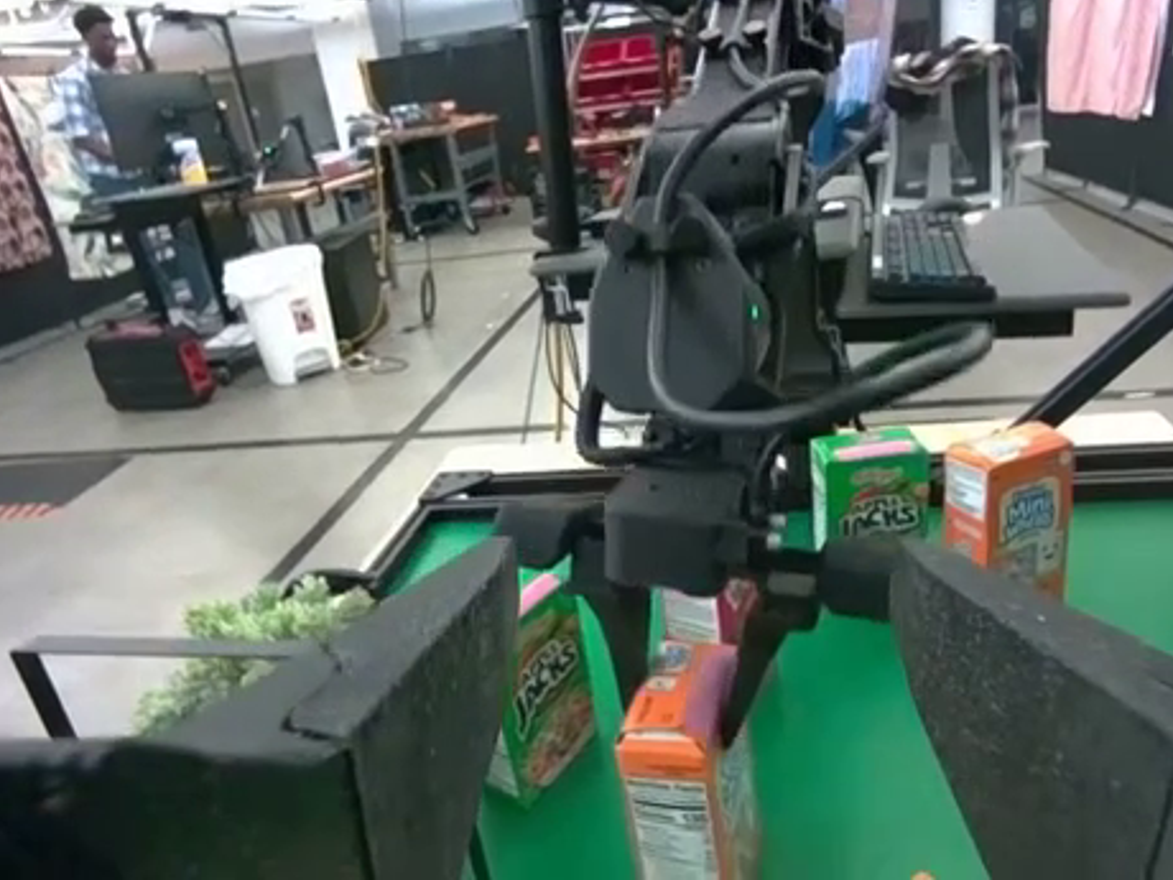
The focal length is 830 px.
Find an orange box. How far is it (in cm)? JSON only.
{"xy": [1008, 508], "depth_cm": 54.2}
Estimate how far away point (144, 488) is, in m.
3.073
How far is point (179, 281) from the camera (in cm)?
426.5
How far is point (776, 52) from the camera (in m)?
0.434
